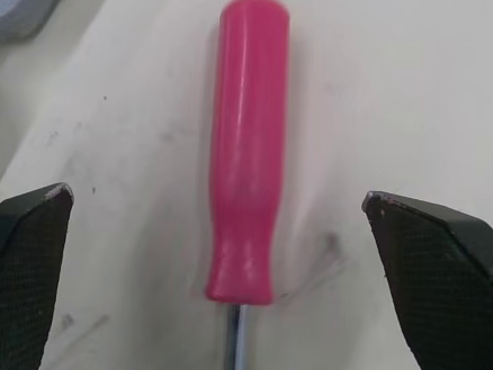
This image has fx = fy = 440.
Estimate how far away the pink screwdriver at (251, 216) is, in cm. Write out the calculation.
Real size ≈ 1.7 cm
Opposite edges: (212, 214), (275, 218)
Size in pixels = sqrt((275 - 212)^2 + (218 - 214)^2) = 63 px
Depth = focal length * real size / size in pixels = 440 * 1.7 / 63 = 11.9 cm
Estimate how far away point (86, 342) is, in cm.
12.6
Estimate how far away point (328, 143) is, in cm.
13.0
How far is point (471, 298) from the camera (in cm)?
6.7
